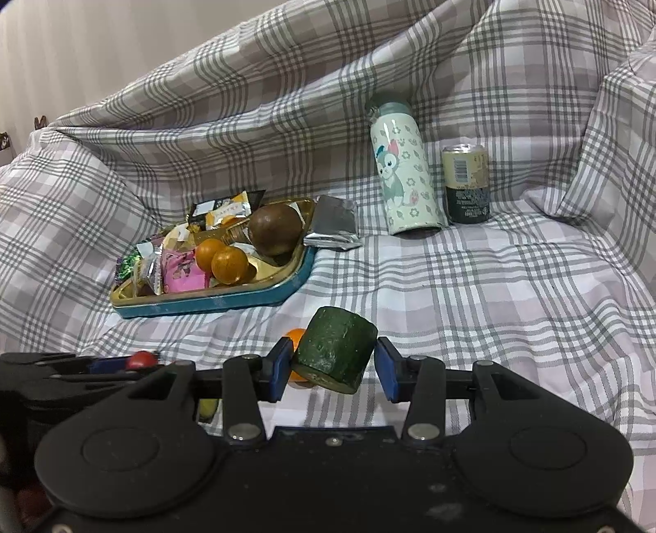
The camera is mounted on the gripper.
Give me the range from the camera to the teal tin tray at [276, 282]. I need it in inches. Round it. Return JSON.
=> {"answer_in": 12}
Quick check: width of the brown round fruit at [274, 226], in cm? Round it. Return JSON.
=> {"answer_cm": 6}
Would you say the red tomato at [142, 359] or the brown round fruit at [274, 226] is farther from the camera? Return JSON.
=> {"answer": "brown round fruit"}
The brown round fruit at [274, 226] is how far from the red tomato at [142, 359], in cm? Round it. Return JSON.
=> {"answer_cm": 19}
